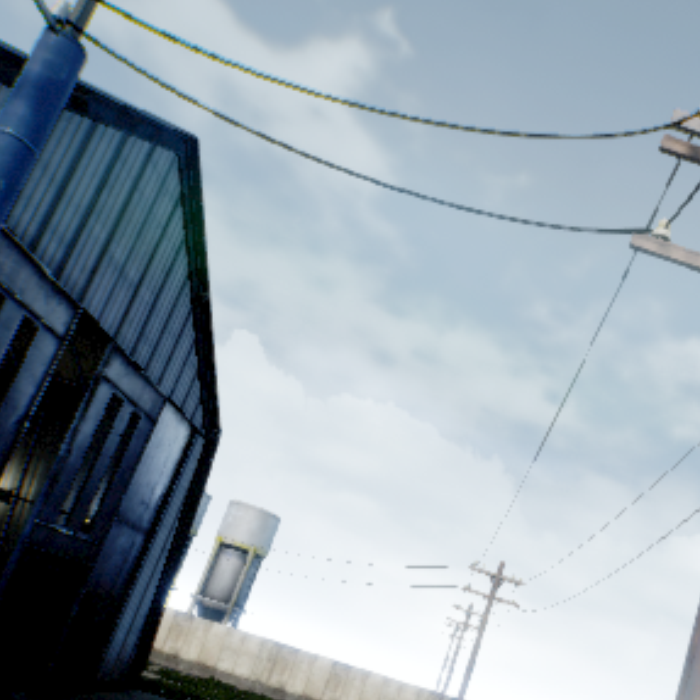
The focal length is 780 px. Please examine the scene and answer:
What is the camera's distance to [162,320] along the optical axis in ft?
90.6

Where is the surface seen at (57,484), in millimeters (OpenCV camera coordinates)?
(-7939, 4033, 23581)

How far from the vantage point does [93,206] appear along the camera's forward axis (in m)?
22.5

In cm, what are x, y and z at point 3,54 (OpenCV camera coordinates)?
(-633, -532, 1815)

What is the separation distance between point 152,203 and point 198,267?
3.99m

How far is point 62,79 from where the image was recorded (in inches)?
210

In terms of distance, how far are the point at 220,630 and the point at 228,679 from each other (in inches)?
129

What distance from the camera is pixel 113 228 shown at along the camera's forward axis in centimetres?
2355

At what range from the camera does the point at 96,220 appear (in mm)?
22704

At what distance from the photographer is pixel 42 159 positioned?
66.1 feet

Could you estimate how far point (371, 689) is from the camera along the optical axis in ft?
163

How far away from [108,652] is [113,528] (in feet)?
19.4

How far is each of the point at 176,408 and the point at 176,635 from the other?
93.0 feet

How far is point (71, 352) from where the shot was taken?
3430cm

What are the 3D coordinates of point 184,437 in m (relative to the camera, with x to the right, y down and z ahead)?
(-6.09, 3.69, 31.77)

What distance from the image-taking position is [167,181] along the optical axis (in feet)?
84.3
